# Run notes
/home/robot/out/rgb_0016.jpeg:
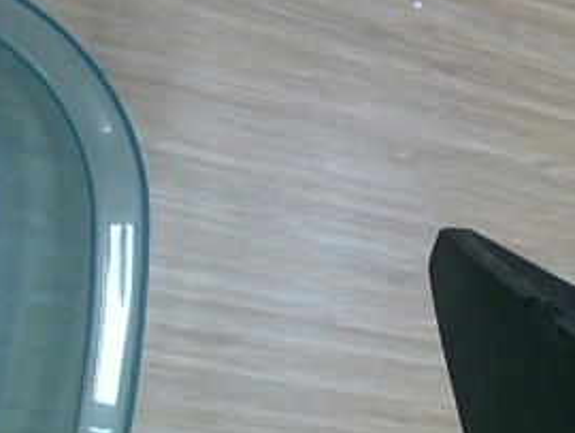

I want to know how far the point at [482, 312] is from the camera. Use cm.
Measured from the camera, the point at [482, 312] is 12.9cm away.
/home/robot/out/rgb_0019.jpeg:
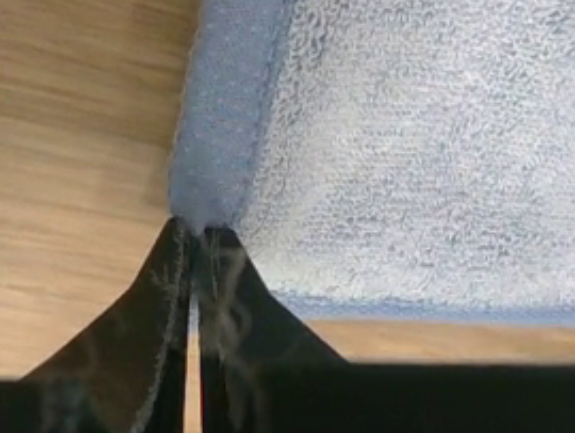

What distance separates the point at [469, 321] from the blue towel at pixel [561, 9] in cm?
The blue towel at pixel [561, 9] lies at a distance from the point at [469, 321] of about 7.9cm.
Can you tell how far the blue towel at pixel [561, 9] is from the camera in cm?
The blue towel at pixel [561, 9] appears at a camera distance of 15.7cm.
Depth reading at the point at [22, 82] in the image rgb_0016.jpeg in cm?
The camera depth at the point at [22, 82] in the image rgb_0016.jpeg is 29.5cm.
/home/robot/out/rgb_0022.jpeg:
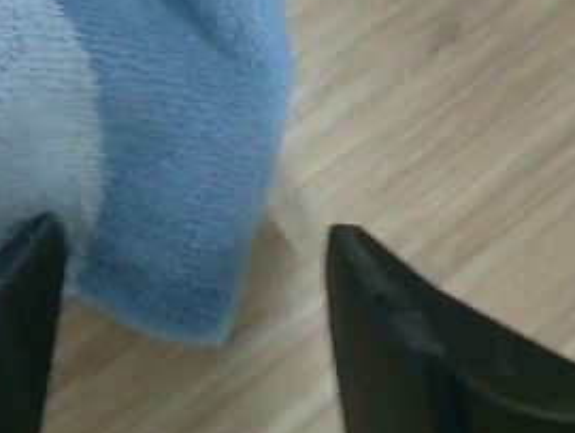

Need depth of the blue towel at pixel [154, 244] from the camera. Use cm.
The estimated depth of the blue towel at pixel [154, 244] from the camera is 14.7cm.
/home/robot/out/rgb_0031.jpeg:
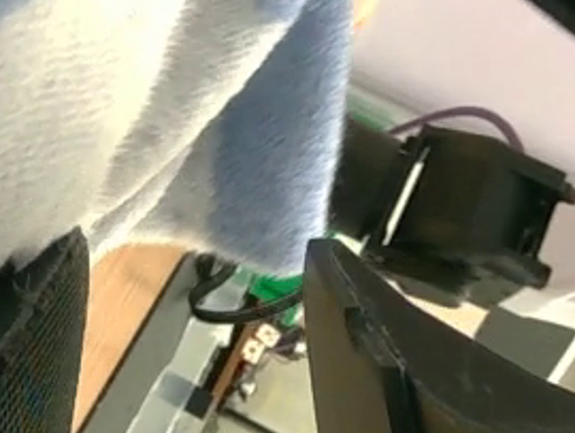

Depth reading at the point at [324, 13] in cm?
The camera sees the point at [324, 13] at a depth of 14.3cm.
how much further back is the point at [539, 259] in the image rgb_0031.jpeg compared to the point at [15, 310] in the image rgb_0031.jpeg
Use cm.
The depth gap between the point at [15, 310] in the image rgb_0031.jpeg and the farther point at [539, 259] in the image rgb_0031.jpeg is 33.2cm.
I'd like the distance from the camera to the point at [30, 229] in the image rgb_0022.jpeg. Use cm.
The estimated depth of the point at [30, 229] in the image rgb_0022.jpeg from the camera is 13.7cm.
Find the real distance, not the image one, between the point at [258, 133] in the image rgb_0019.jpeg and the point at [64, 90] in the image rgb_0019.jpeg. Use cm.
The distance separating the point at [258, 133] in the image rgb_0019.jpeg and the point at [64, 90] in the image rgb_0019.jpeg is roughly 3.7cm.
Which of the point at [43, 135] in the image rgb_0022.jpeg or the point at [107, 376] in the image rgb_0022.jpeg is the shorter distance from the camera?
When the point at [43, 135] in the image rgb_0022.jpeg and the point at [107, 376] in the image rgb_0022.jpeg are compared by distance to the camera, the closer is the point at [43, 135] in the image rgb_0022.jpeg.
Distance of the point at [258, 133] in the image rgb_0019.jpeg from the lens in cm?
The camera is separated from the point at [258, 133] in the image rgb_0019.jpeg by 16.0cm.
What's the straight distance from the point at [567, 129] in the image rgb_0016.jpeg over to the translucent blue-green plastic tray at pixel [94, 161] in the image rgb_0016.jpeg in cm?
Going straight from the point at [567, 129] in the image rgb_0016.jpeg to the translucent blue-green plastic tray at pixel [94, 161] in the image rgb_0016.jpeg covers 22.5cm.
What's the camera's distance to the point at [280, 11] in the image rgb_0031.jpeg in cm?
The point at [280, 11] in the image rgb_0031.jpeg appears at a camera distance of 13.2cm.
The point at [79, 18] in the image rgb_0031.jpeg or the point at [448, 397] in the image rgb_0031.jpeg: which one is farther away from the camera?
Between the point at [79, 18] in the image rgb_0031.jpeg and the point at [448, 397] in the image rgb_0031.jpeg, the object deeper in the scene is the point at [79, 18] in the image rgb_0031.jpeg.
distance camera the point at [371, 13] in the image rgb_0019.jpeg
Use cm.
The estimated depth of the point at [371, 13] in the image rgb_0019.jpeg from the camera is 15.0cm.
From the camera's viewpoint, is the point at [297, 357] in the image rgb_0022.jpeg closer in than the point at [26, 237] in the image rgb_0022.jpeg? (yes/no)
no
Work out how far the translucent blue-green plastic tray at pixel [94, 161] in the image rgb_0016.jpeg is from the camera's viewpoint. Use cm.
The range from the camera to the translucent blue-green plastic tray at pixel [94, 161] in the image rgb_0016.jpeg is 24.2cm.
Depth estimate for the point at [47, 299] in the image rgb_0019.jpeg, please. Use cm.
The point at [47, 299] in the image rgb_0019.jpeg lies at roughly 17.9cm from the camera.
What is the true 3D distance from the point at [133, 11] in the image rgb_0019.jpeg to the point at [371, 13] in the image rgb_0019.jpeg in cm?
The straight-line distance between the point at [133, 11] in the image rgb_0019.jpeg and the point at [371, 13] in the image rgb_0019.jpeg is 4.3cm.
